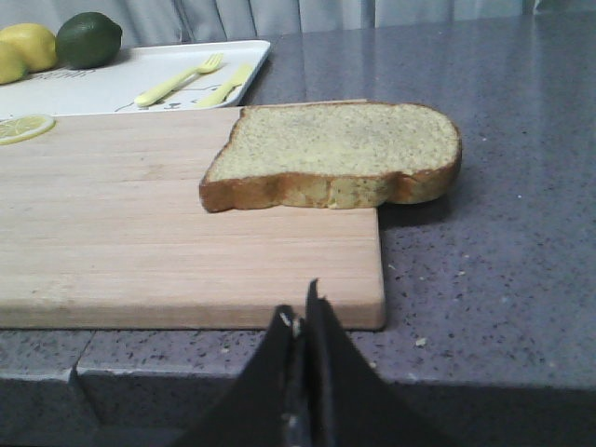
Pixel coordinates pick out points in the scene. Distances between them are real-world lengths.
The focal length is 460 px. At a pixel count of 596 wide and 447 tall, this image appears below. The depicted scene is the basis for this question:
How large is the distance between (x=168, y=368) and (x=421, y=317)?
105 mm

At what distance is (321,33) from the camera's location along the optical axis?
703 millimetres

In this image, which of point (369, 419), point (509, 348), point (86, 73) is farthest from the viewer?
point (86, 73)

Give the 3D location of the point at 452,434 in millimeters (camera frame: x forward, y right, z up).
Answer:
(178, 60, -85)

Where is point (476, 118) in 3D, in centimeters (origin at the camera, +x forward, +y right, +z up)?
(36.6, 14.4, 7.5)

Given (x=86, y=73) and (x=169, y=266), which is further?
(x=86, y=73)

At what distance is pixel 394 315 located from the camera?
195mm

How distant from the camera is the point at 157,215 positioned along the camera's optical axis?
0.253 metres

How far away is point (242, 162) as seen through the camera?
259mm

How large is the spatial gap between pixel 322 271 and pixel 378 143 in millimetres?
99

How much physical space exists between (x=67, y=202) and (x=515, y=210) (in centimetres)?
25.7

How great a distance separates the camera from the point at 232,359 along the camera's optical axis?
0.183 metres

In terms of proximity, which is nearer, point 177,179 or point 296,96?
point 177,179

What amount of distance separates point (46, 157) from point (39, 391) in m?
0.200

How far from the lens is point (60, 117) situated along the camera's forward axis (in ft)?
1.340

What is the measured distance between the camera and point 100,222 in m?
0.253

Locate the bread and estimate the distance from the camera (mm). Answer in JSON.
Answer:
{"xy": [340, 154], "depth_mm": 258}

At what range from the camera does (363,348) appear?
18.2 cm
